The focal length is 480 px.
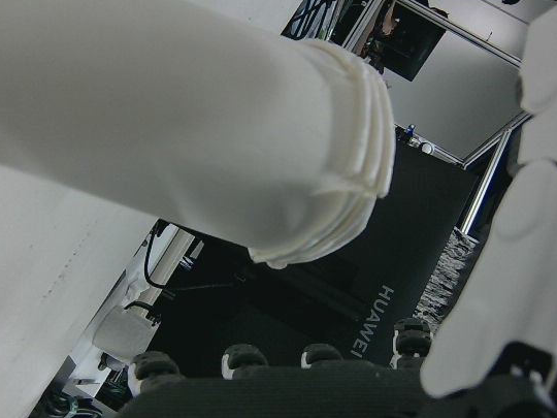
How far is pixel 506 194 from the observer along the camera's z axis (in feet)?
0.281

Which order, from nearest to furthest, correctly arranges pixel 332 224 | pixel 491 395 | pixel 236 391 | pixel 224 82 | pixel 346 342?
1. pixel 491 395
2. pixel 236 391
3. pixel 224 82
4. pixel 332 224
5. pixel 346 342

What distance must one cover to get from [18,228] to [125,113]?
0.426 ft

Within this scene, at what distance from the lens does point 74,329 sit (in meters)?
0.429

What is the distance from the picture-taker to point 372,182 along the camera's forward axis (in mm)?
183

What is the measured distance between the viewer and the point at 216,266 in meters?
0.705

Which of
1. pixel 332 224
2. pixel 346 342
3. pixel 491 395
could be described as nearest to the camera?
pixel 491 395

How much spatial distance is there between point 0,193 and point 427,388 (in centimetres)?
22.0

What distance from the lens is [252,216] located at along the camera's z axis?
7.55 inches

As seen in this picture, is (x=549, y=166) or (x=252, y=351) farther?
(x=252, y=351)

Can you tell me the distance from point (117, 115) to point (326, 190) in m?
0.080

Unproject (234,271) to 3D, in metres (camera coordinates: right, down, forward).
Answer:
(-0.064, 0.092, 0.698)

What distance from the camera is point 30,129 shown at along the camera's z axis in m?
0.181

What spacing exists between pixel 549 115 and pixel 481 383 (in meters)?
0.051

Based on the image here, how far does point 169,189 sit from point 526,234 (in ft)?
0.445

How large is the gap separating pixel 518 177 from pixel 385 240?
2.039ft

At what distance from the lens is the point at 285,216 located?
19.0 cm

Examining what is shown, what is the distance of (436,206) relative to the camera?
70.5 centimetres

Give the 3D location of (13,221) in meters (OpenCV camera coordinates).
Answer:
(-0.137, 0.007, 0.251)

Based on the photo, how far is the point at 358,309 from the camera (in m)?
0.615

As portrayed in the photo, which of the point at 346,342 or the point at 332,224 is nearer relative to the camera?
the point at 332,224

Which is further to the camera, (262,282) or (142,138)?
(262,282)

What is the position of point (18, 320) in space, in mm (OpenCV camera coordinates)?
(-171, 73, 314)
